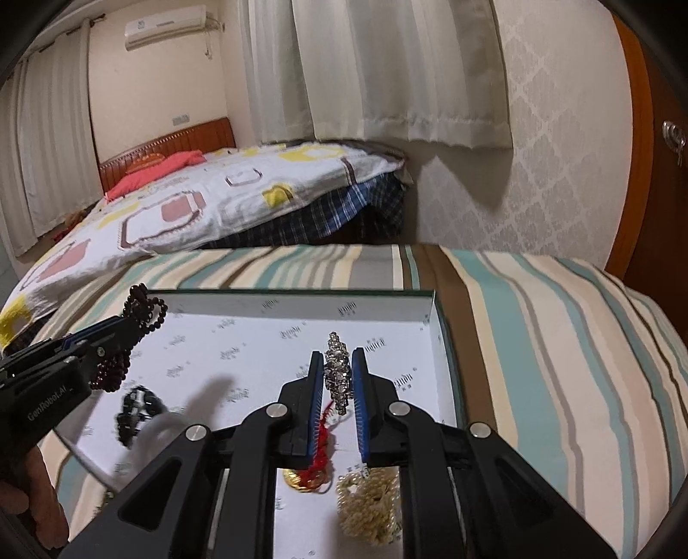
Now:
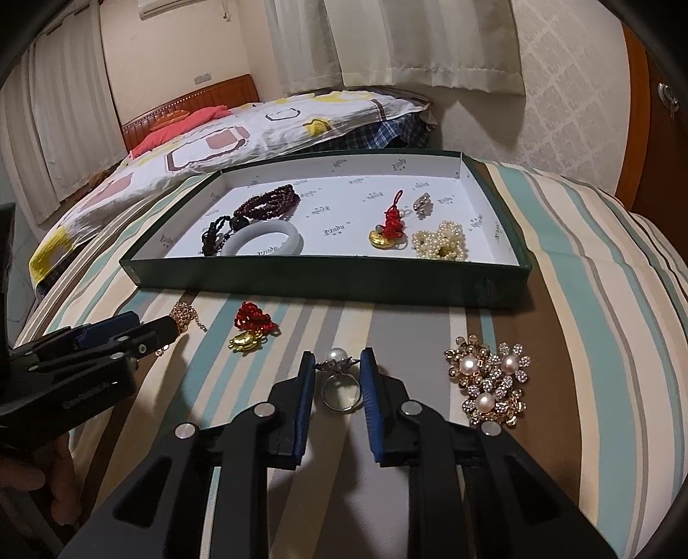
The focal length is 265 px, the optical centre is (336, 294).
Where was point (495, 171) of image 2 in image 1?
[479, 298]
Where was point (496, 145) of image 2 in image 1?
[478, 206]
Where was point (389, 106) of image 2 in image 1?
[360, 166]
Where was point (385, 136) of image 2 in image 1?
[354, 204]
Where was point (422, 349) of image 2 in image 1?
out of view
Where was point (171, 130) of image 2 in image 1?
[145, 175]
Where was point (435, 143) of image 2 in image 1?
[411, 203]
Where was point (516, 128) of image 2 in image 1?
[501, 187]
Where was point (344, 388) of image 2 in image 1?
out of view
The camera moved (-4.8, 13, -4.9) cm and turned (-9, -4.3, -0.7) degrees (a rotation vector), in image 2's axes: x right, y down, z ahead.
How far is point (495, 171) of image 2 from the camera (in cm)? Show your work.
Match in image 1: (479, 298)
Lens distortion: too large to triangulate
Depth by eye ≈ 27.2 cm
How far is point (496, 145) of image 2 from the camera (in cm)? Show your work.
Match in image 1: (478, 206)
Lens distortion: too large to triangulate
Depth by eye ≈ 64.2 cm
